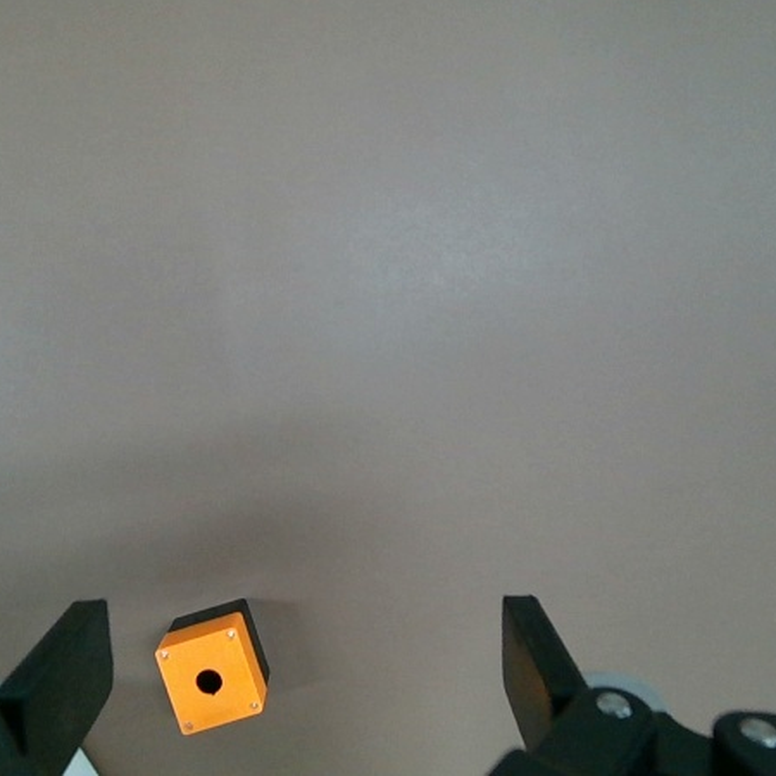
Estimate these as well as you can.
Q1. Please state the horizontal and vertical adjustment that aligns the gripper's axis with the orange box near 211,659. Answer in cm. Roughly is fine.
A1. left by 10 cm and down by 23 cm

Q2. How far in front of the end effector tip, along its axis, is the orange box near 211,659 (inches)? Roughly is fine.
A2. 15 in

